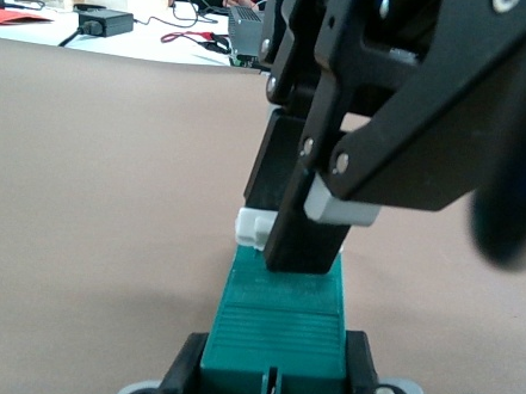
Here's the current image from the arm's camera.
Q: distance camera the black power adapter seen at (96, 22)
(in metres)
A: 0.707
